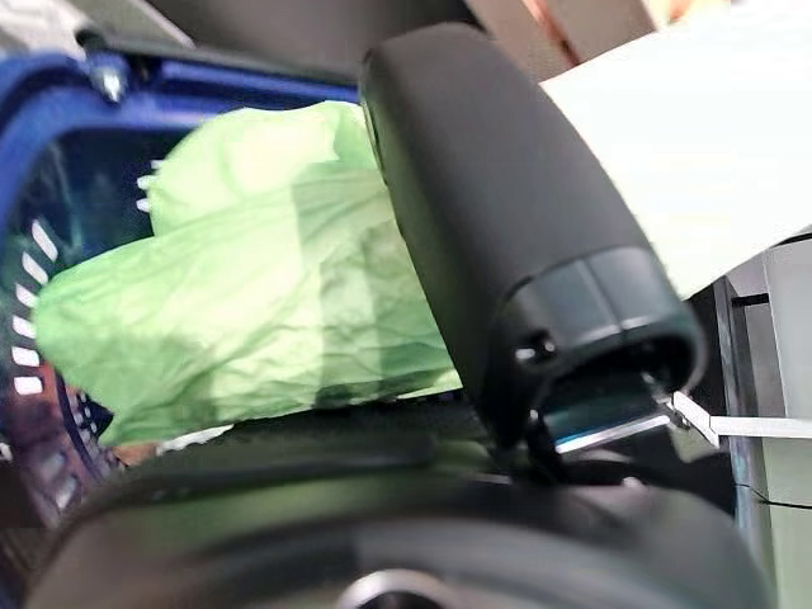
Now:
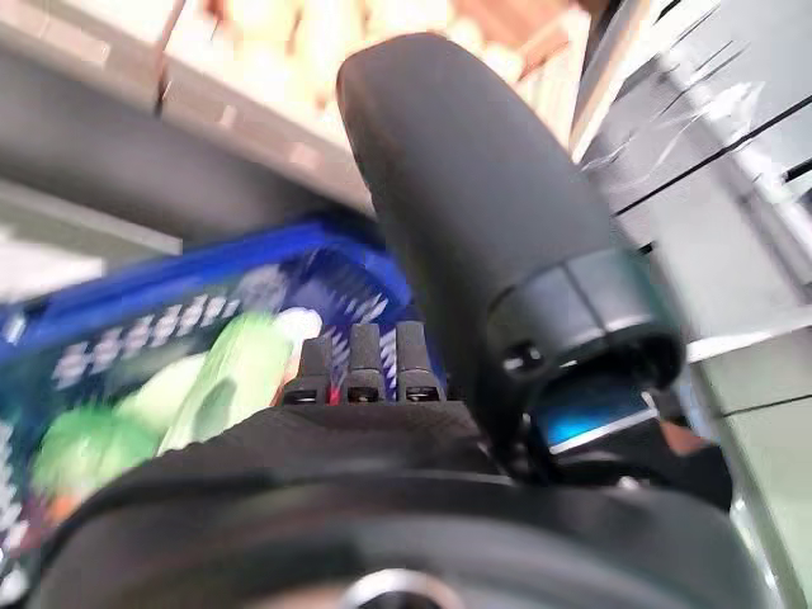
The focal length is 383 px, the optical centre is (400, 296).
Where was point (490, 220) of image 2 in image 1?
moved
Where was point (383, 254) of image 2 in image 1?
hidden
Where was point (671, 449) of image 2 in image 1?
on the gripper
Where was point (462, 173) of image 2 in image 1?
moved
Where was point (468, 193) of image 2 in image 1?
moved
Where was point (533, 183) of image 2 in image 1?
moved
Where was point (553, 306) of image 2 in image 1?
moved
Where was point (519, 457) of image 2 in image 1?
on the gripper
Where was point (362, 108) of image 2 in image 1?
moved
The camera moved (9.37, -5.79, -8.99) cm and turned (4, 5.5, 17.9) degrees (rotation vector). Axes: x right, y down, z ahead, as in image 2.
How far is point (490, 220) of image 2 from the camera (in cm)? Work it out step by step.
In image 1: it moved, so can't triangulate
Estimated depth: about 6.0 cm
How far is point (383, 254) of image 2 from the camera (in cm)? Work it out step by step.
In image 1: hidden, so can't triangulate
Estimated depth: about 51.7 cm
